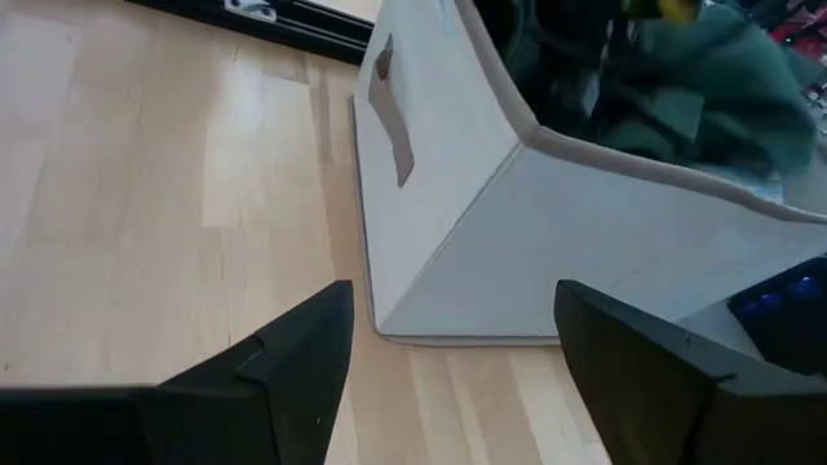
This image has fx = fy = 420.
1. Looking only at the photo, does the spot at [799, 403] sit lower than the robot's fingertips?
yes
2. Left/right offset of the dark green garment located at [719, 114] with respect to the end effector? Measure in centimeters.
20.8 right
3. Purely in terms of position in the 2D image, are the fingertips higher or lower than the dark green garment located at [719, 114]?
lower
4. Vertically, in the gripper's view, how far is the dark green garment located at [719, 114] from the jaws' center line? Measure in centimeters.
3.0 up
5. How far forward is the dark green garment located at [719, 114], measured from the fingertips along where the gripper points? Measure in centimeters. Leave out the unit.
21.1
